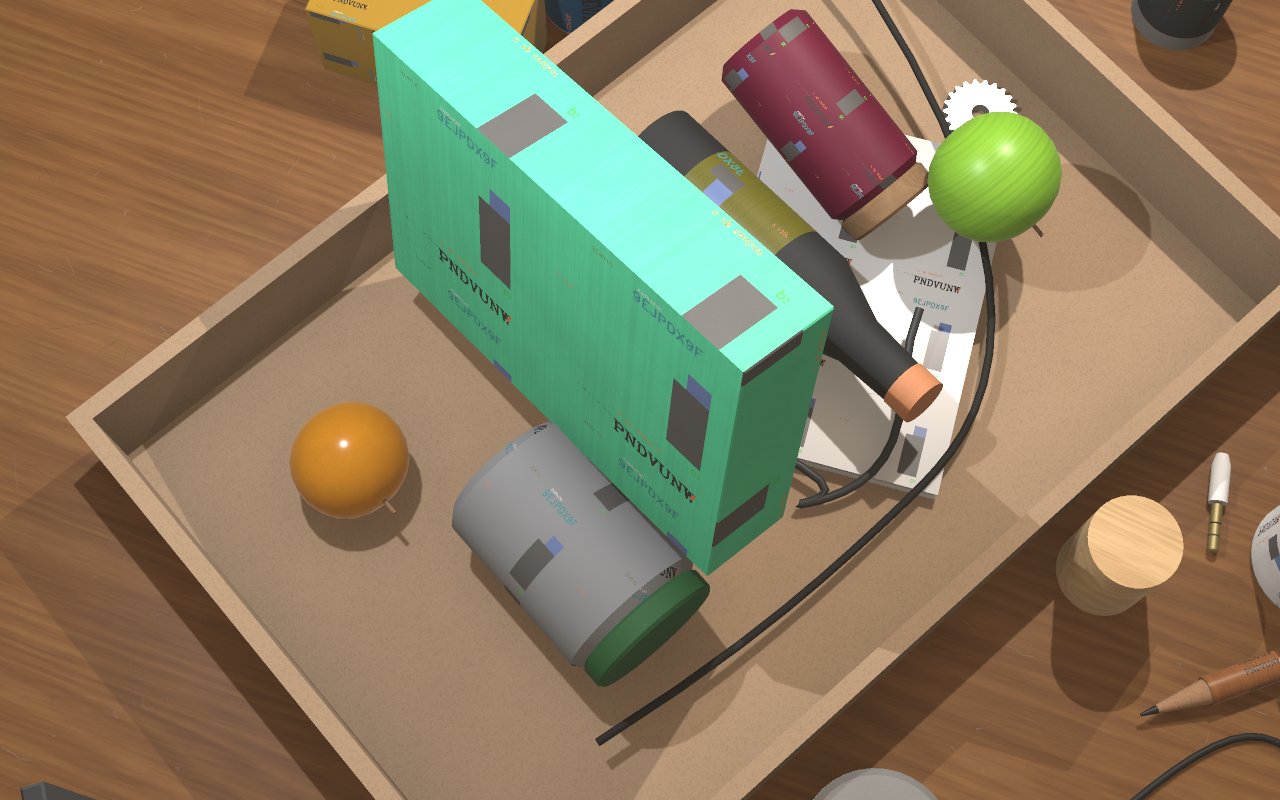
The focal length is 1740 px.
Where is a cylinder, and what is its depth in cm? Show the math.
Position in the image: (1119, 555)
Endpoints: (1085, 522), (1152, 589)
Size in pixels = √((1152 − 1085)² + (589 − 522)²) = 95 px
Real size ≈ 5.0 cm
Depth = focal length × real size / size in pixels = 1740 × 5.0 / 95 = 91.6 cm
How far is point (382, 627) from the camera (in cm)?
100.3
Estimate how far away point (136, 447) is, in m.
1.035
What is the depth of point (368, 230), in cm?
103.1
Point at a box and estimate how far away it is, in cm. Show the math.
Position in the image: (597, 277)
Endpoints: (374, 51), (794, 465)
Size in pixels = √((794 − 374)² + (465 − 51)²) = 590 px
Real size ≈ 29.7 cm
Depth = focal length × real size / size in pixels = 1740 × 29.7 / 590 = 87.6 cm
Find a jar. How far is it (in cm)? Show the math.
Position in the image: (577, 554)
Endpoints: (484, 465), (662, 644)
Size in pixels = √((662 − 484)² + (644 − 465)²) = 252 px
Real size ≈ 14.0 cm
Depth = focal length × real size / size in pixels = 1740 × 14.0 / 252 = 96.7 cm
